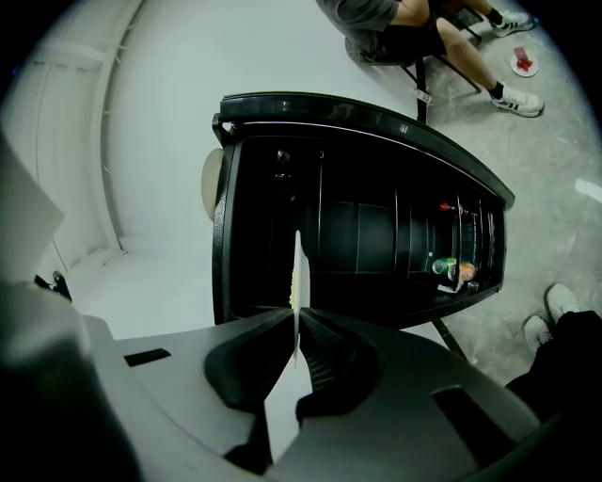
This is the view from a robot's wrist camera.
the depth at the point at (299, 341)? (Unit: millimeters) 99 mm.
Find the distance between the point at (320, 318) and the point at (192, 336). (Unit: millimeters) 70 mm.
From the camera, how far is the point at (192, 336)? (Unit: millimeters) 47 mm.
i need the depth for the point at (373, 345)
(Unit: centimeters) 4.9 cm.
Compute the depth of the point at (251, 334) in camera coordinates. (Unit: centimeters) 5.9 cm.
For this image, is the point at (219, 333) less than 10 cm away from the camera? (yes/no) Yes.
